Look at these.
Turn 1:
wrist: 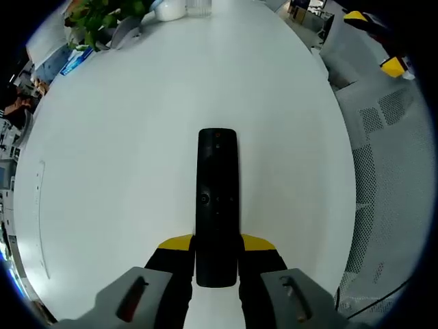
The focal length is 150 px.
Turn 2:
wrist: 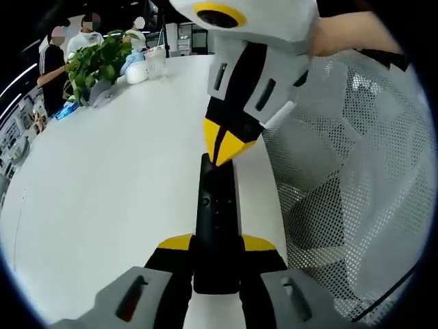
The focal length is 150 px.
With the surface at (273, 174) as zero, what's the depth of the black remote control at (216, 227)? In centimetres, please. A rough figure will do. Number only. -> -5
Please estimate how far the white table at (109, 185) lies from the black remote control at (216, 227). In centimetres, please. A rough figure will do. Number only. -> 15
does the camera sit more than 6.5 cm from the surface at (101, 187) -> Yes.
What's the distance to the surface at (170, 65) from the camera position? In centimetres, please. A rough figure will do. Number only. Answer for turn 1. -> 18
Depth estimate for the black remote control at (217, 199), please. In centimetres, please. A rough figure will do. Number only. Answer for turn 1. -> 12
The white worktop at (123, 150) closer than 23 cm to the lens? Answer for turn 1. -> Yes.
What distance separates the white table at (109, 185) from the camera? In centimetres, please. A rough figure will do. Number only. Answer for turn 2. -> 15
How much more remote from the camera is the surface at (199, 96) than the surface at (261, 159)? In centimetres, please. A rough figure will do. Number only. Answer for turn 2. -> 13
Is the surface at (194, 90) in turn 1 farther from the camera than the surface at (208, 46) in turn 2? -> No.
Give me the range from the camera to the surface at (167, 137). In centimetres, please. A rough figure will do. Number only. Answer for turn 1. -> 15
